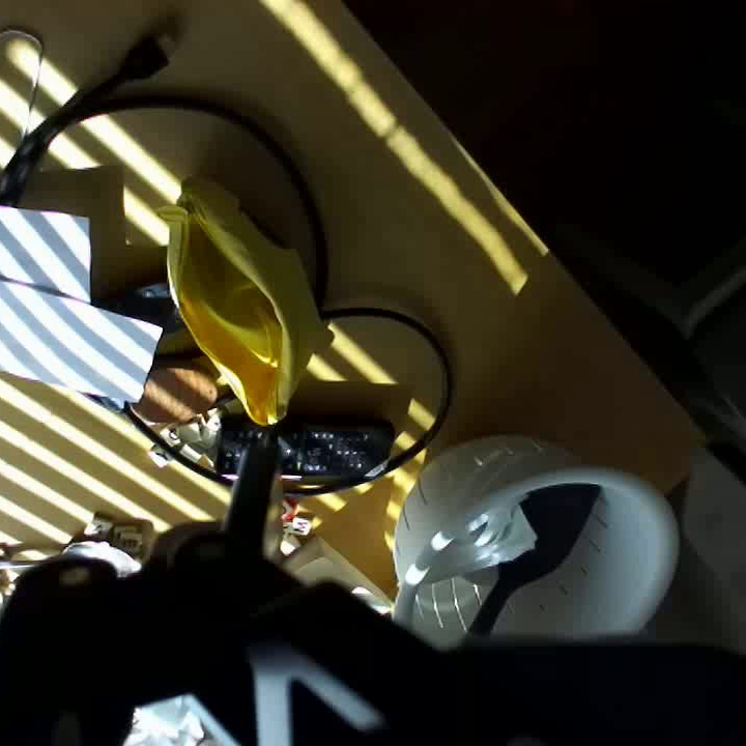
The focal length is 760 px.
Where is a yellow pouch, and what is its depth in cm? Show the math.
Position in the image: (241, 293)
Endpoints: (178, 202), (302, 375)
Size in pixels = √((302 − 178)² + (375 − 202)²) = 213 px
Real size ≈ 15.1 cm
Depth = focal length × real size / size in pixels = 760 × 15.1 / 213 = 53.9 cm
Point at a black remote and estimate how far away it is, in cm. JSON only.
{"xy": [328, 452], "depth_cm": 67.7}
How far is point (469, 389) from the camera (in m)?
0.708
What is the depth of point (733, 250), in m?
1.215
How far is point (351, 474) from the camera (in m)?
0.695
